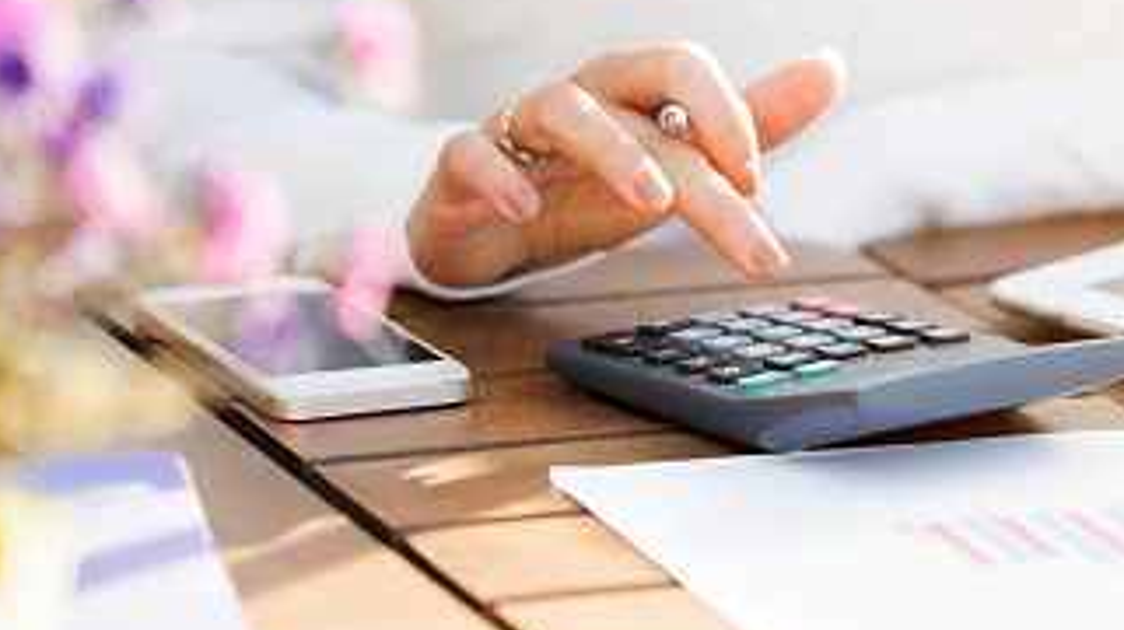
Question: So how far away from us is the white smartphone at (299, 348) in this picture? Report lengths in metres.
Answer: 0.999 metres

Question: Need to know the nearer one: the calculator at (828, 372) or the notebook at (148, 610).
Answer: the notebook

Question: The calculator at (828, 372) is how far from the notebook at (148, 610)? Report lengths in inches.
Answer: 9.4 inches

